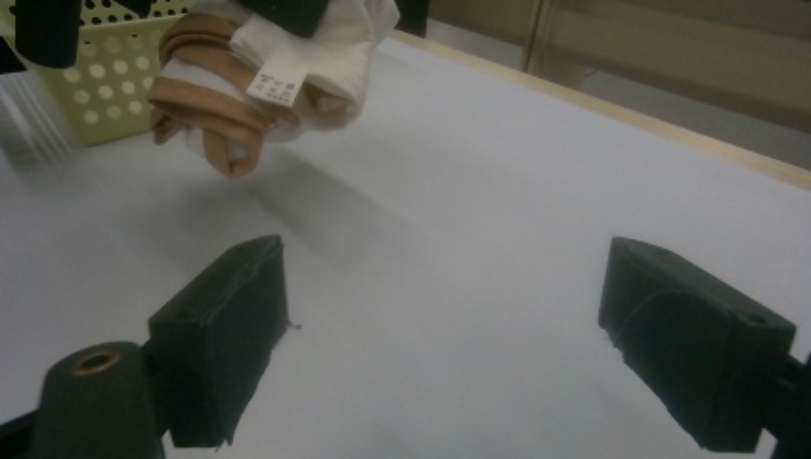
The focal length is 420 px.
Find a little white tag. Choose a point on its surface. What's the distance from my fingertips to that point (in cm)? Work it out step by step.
Where the fingertips would meet: at (437, 254), depth ≈ 11.2 cm
Little white tag: at (278, 83), depth ≈ 17.2 cm
Ahead = object depth - fingertip depth = 17.2 - 11.2 = 6.0 cm
Right of the fingertips ≈ -6.1 cm
Down from the fingertips ≈ -6.7 cm
Straight-line distance = √(ahead² + right² + down²) = √(6.0² + (-6.1)² + (-6.7)²) = 10.9 cm
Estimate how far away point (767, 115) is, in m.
1.321
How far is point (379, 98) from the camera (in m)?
0.411
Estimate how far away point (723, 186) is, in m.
0.318
